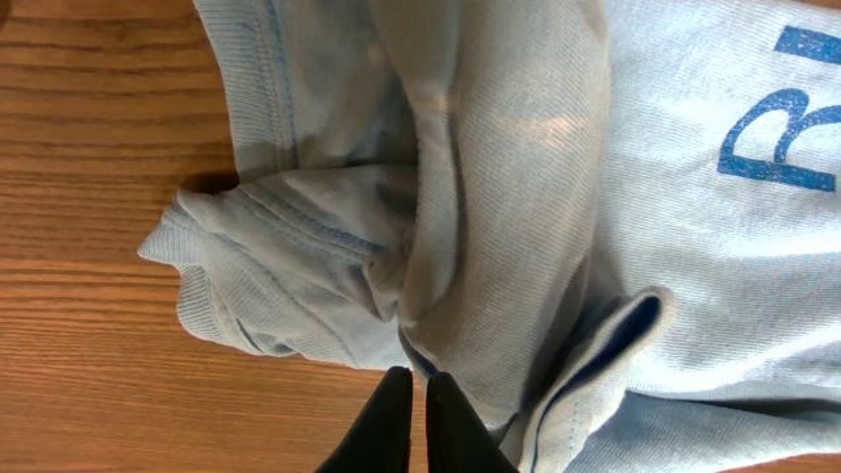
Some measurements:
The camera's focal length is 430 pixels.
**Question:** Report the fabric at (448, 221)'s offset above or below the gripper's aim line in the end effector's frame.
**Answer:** 32 millimetres up

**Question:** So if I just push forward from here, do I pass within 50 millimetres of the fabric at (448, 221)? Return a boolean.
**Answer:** True

